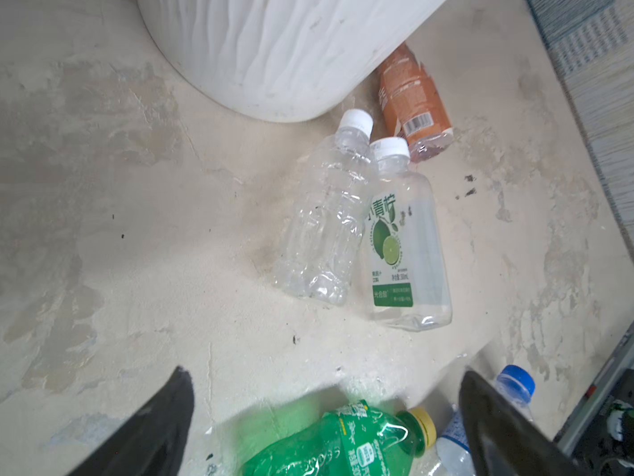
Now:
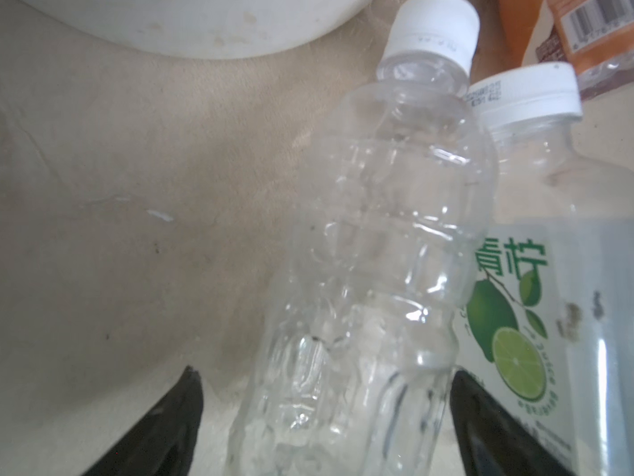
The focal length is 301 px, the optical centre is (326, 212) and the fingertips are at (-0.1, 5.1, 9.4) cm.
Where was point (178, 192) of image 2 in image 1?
[247, 172]
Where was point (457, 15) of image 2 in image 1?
[364, 118]
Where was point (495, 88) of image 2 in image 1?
[379, 144]
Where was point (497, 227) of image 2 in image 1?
[380, 193]
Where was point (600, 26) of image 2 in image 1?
[414, 128]
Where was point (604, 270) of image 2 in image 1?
[413, 201]
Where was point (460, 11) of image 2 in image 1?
[365, 117]
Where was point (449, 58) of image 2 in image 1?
[361, 130]
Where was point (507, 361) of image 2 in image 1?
[388, 252]
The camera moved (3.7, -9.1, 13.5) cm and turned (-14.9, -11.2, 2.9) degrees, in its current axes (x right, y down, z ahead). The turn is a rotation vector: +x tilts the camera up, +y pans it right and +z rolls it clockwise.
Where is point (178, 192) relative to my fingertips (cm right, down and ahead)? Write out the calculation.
Match in image 1: (247, 172)
Lens distortion: small
Without the rotation = (247, 172) rotated by (14.9, 11.2, -2.9) degrees = (301, 93)
Shift in x = 301 − 178 = 123 px
Pixels from centre = 301 − 326 = -25 px
Depth = (focal length × move right − pixels from centre × move ahead) / shift = (301 × 3.7 − (-25) × 13.5) / 123 = (1113.7 − (-337.5)) / 123 = 1451.2 / 123 = 11.8 cm
Right of the camera = (x − centre x) × depth / focal length = (178 − 326) × 11.8 / 301 = -5.8 cm
Down from the camera = (y − centre y) × depth / focal length = (192 − 212) × 11.8 / 301 = -0.8 cm
From the fingertips = (right, down, depth) − fingertips = (-5.8, -0.8, 11.8) − (-0.1, 5.1, 9.4) = (-5.7, -5.9, 2.4) cm
Between the fingers? no
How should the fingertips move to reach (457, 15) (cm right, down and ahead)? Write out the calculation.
Match in image 1: (364, 118)
Lens distortion: small
Without the rotation = (364, 118) rotated by (14.9, 11.2, -2.9) degrees = (428, 11)
Shift in x = 428 − 457 = -29 px
Pixels from centre = 428 − 326 = 102 px
Depth = (focal length × move right − pixels from centre × move ahead) / shift = (301 × 3.7 − 102 × 13.5) / (-29) = (1113.7 − 1377) / (-29) = -263.3 / (-29) = 9.1 cm
Right of the camera ≈ 4.0 cm
Down from the camera ≈ -5.6 cm
From the fingertips = (right, down, depth) − fingertips = (4.0, -5.6, 9.1) − (-0.1, 5.1, 9.4) = (4.1, -10.7, -0.3) cm
Between the fingers? no
